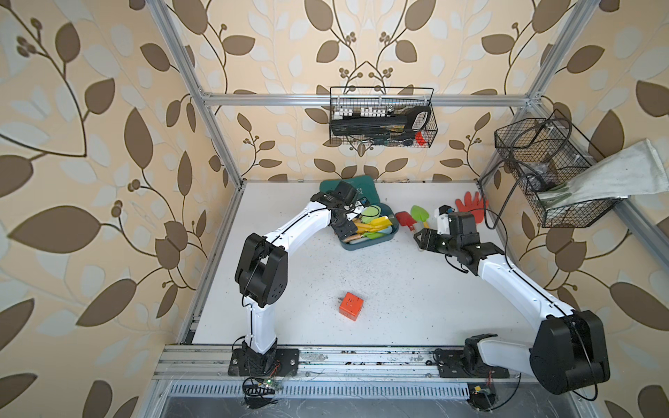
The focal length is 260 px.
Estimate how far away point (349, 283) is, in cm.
91.6
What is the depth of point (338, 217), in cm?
68.8
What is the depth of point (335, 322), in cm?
83.6
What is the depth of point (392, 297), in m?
0.883
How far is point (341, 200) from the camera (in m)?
0.722
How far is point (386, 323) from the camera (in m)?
0.836
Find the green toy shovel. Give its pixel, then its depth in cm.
(420, 214), 108.0 cm
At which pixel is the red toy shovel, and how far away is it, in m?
(404, 218), 1.088 m
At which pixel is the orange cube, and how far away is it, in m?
(351, 306), 0.808 m
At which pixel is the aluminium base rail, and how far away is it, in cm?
(350, 361), 76.5 cm
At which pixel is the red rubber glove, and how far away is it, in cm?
(469, 205), 114.1 cm
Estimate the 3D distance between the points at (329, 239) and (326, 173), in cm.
35.2
